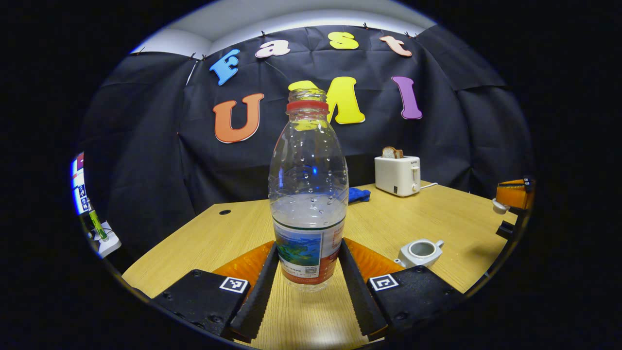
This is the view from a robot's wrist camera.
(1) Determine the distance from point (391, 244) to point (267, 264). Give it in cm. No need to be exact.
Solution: ~26 cm
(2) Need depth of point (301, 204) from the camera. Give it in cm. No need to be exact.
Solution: Roughly 9 cm from the viewpoint.
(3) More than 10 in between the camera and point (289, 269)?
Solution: no
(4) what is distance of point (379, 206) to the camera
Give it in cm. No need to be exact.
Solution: It's 44 cm away.
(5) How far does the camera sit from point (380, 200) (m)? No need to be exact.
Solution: Maybe 0.48 m.
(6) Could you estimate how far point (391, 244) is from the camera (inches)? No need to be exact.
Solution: Around 10 in.
